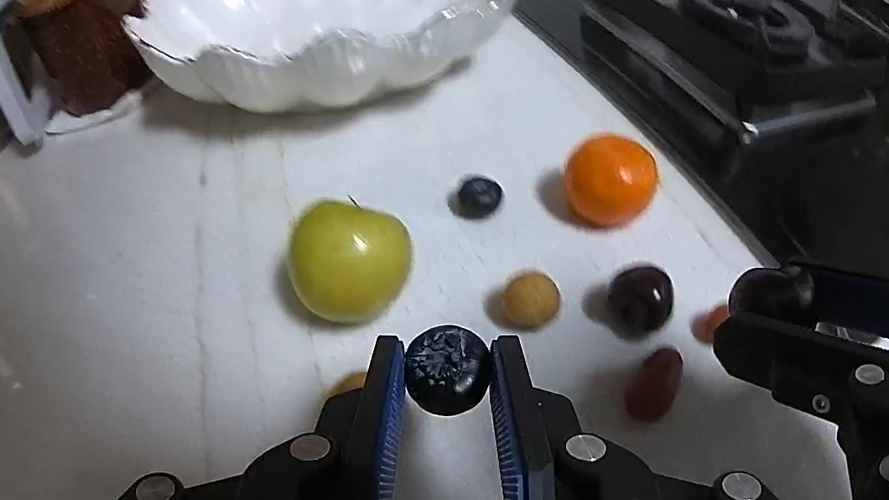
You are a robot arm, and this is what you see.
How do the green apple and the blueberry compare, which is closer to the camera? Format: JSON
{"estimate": "blueberry"}
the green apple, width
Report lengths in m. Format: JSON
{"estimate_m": 0.04}
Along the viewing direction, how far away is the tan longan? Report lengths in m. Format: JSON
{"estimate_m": 0.19}
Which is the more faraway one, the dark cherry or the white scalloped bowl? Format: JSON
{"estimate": "white scalloped bowl"}
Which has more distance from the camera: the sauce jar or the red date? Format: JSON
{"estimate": "sauce jar"}
